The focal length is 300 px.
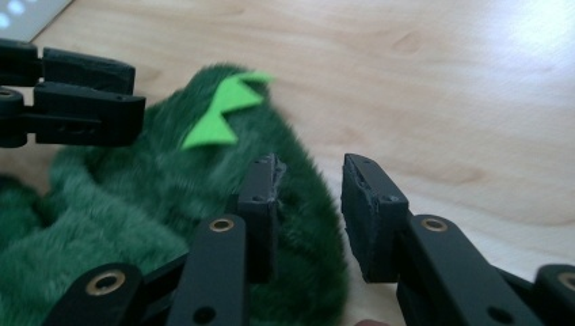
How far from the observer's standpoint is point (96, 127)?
12.3 centimetres

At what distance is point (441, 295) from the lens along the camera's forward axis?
0.050 m

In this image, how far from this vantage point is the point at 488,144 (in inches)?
4.47

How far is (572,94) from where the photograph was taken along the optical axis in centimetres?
11.4

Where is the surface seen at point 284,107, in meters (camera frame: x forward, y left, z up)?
(0.146, 0.001, 0.027)

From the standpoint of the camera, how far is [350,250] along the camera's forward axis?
94 millimetres

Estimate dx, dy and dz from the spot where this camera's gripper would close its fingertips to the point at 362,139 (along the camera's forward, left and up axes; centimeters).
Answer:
(1.6, -2.4, 1.7)

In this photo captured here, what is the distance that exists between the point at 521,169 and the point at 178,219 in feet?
0.413

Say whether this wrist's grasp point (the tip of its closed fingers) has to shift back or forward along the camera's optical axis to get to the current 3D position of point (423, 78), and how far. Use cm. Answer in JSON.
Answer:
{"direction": "forward", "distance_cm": 2.2}

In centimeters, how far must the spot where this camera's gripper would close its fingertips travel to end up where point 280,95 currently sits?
5.7

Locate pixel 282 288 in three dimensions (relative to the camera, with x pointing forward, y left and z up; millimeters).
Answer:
(85, 1, -36)

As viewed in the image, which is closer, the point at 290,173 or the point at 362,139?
the point at 290,173

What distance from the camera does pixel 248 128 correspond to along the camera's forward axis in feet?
0.339

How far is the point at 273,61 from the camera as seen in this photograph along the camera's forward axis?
162 mm

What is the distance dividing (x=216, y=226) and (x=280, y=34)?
137 mm

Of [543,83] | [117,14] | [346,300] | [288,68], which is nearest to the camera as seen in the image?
[346,300]

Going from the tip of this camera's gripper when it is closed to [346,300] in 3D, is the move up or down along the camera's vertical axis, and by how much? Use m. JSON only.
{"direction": "down", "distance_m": 0.035}

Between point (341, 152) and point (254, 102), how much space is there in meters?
0.044

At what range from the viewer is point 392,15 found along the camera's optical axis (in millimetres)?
156

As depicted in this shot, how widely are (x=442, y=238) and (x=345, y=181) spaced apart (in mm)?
36

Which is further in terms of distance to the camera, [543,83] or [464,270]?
[543,83]

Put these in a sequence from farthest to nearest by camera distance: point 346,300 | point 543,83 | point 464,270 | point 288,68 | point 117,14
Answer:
point 117,14 → point 288,68 → point 543,83 → point 346,300 → point 464,270

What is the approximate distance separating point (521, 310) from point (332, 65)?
0.129 meters

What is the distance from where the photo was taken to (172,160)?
4.75 inches

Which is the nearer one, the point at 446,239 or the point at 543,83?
the point at 446,239

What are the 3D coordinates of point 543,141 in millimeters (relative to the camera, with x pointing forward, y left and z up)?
(109, -96, 8)

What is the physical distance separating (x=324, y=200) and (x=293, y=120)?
55 millimetres
